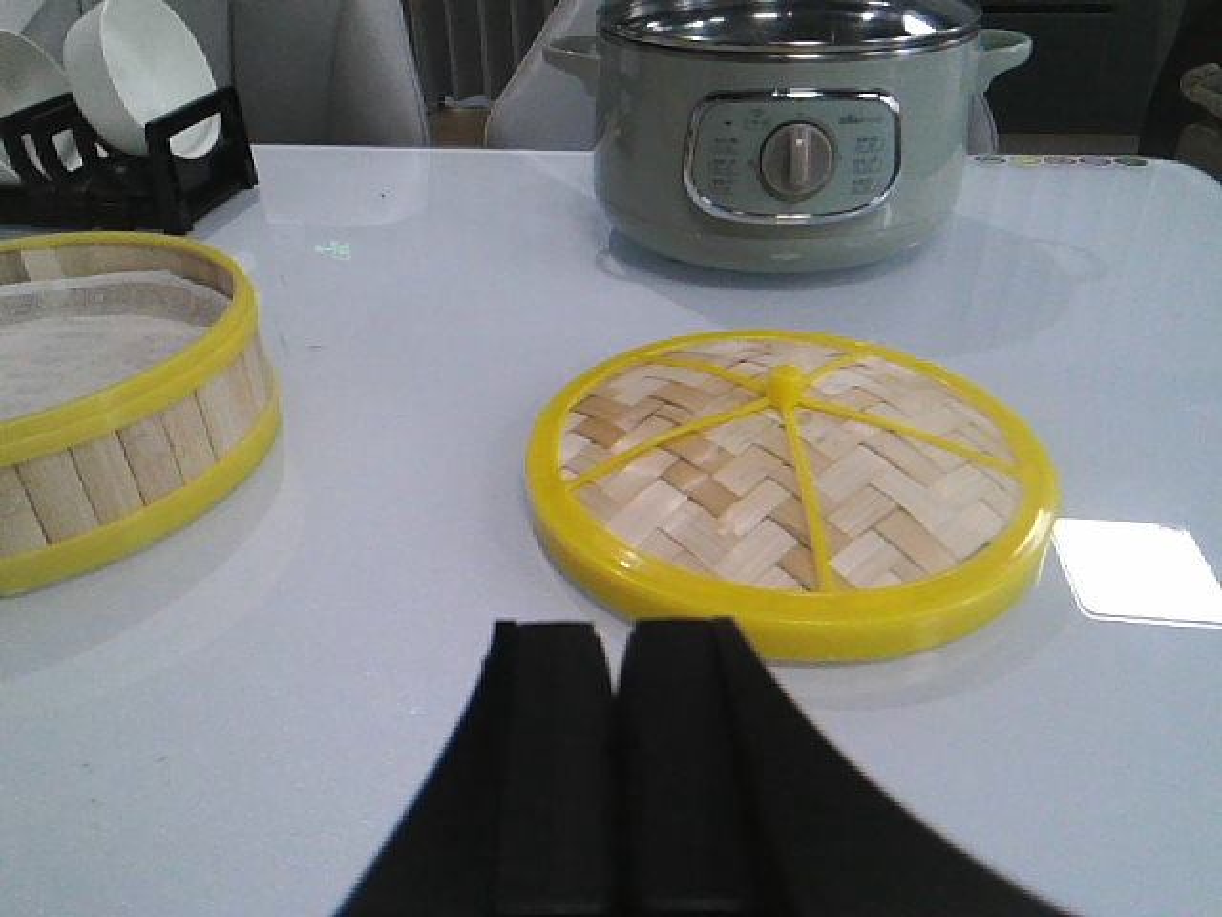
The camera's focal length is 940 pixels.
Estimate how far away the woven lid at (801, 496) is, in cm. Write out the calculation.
Real size ≈ 20.7 cm
Opposite edges: (529, 451), (1046, 537)
Size in the image = √((1046 − 529)² + (537 − 451)²) = 524 px
Distance = focal length × real size ÷ size in the image = 940 × 20.7 ÷ 524 = 37.1 cm
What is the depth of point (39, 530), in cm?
35.9
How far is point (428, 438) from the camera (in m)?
0.454
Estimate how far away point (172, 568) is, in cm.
37.7
